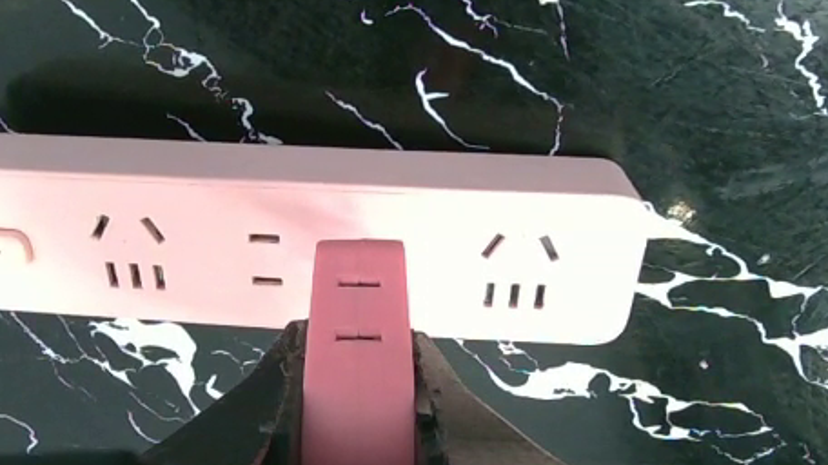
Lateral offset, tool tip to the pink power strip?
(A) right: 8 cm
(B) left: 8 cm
B
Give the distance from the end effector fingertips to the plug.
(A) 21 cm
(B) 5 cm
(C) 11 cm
B
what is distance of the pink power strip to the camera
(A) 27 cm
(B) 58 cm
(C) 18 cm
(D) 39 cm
C
